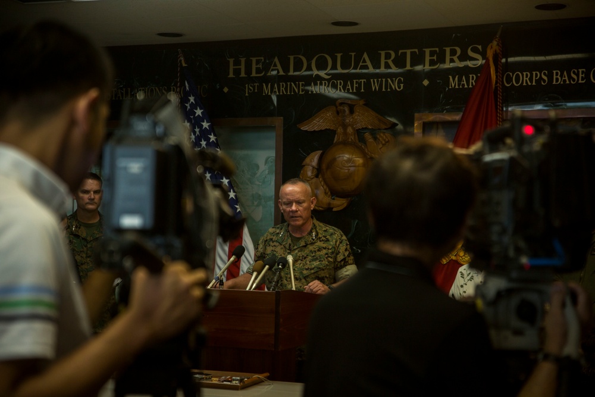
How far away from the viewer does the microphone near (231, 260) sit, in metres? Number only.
4.864
